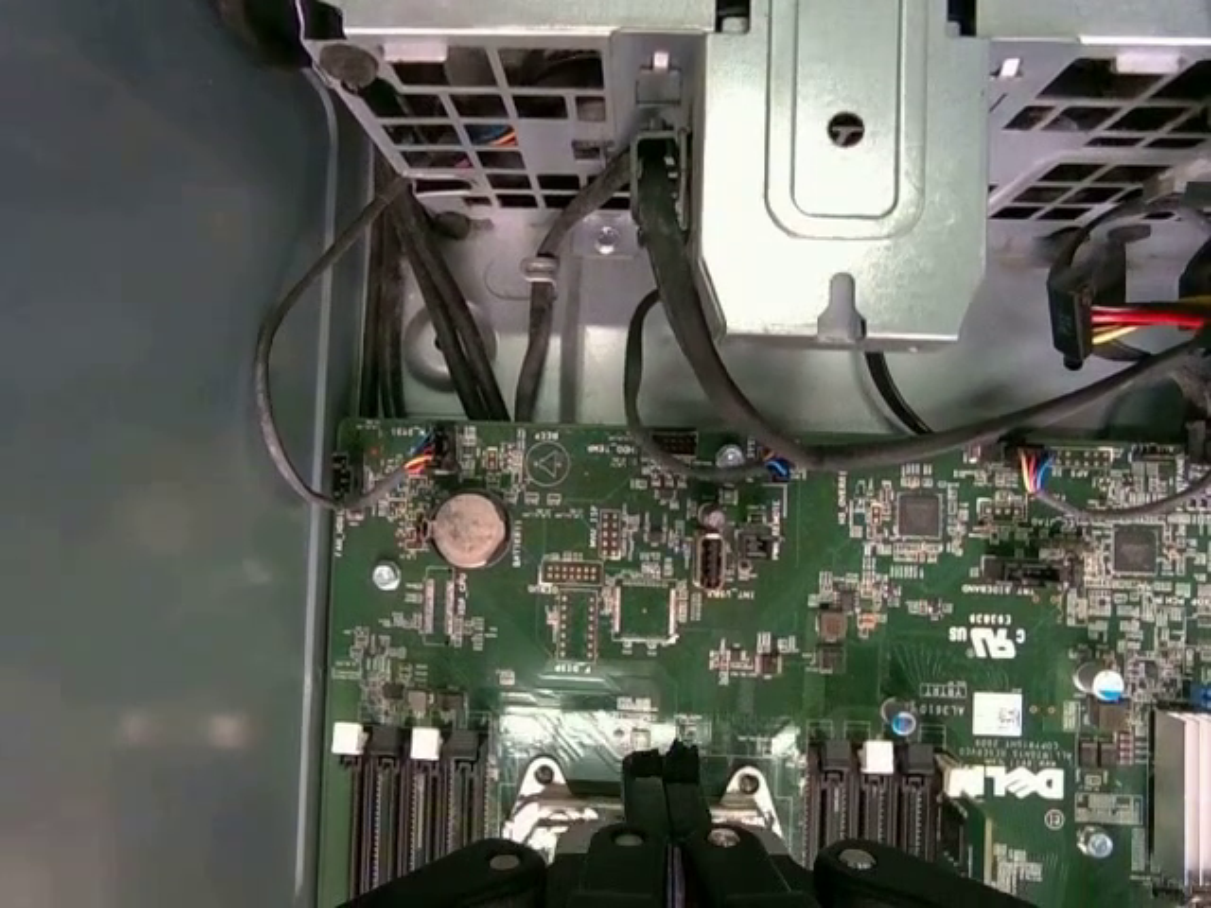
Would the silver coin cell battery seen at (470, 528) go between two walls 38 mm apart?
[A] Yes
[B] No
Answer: A
